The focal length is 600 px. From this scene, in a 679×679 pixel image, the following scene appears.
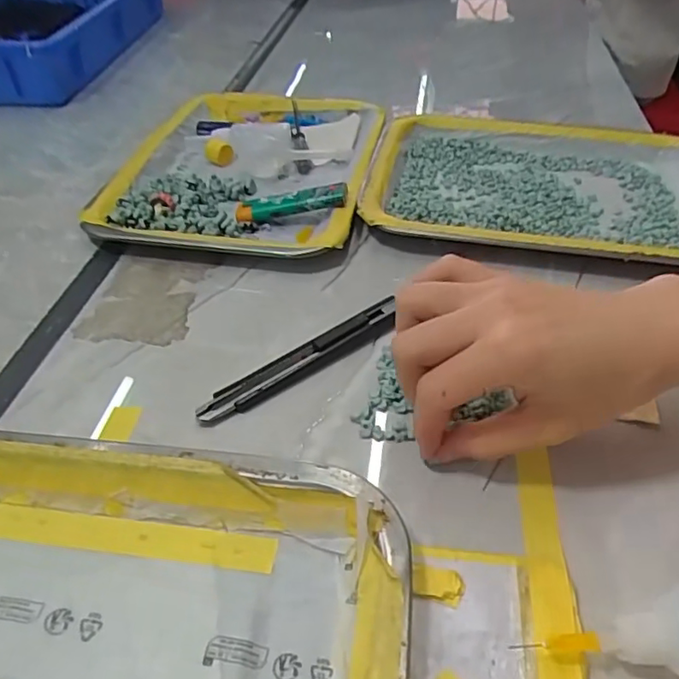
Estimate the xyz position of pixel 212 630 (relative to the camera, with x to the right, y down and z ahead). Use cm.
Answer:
(-4.6, 10.6, 21.7)

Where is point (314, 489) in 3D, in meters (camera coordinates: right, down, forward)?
(-0.010, 0.062, 0.247)

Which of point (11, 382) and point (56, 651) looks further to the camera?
point (11, 382)

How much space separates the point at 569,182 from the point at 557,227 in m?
0.083

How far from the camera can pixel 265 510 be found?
0.247 m

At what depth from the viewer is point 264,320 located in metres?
0.361

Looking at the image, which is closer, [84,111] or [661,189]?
[661,189]

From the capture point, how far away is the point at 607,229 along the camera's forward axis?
0.429 meters

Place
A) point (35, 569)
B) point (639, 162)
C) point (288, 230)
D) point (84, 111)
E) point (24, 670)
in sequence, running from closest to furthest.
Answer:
point (24, 670), point (35, 569), point (288, 230), point (639, 162), point (84, 111)

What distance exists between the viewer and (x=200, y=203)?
0.454 m

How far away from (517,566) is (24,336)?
29.8cm

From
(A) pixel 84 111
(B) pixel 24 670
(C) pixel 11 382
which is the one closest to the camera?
(B) pixel 24 670

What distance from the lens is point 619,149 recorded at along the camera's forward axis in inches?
20.37

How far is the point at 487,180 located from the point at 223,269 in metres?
0.233

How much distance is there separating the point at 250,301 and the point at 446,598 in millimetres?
215

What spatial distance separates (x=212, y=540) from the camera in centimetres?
24.6

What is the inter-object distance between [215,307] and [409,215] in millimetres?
156

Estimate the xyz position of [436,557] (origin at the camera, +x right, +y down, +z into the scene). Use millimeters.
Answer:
(39, 88, 239)

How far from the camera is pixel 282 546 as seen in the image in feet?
0.800

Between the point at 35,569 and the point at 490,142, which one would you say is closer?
the point at 35,569

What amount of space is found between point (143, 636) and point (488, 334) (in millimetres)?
170

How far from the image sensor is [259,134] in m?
0.521

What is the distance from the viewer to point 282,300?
14.85 inches
